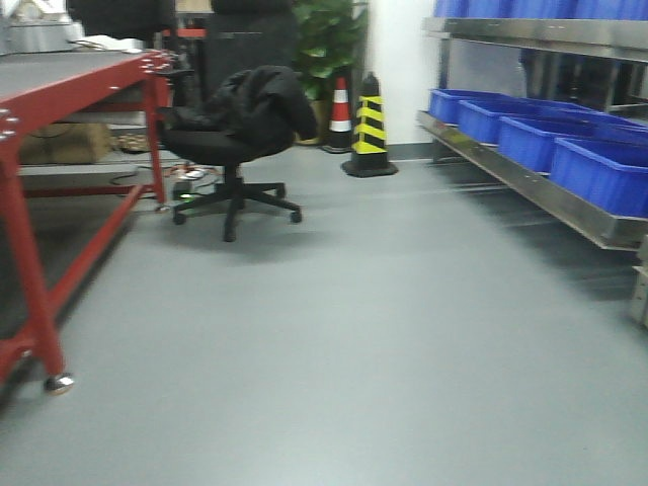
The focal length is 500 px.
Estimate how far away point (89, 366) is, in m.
1.500
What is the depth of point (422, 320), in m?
1.699
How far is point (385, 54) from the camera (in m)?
3.159
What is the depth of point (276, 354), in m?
1.525
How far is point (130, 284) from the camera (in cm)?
194.8
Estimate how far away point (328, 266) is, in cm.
207.8
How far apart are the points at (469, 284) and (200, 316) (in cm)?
99.3
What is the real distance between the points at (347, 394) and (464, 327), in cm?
48.2
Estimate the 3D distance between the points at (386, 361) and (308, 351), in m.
0.247
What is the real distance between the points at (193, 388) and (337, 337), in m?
0.471
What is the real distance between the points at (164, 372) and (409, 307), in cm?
83.8
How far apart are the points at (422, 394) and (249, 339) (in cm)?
57.2
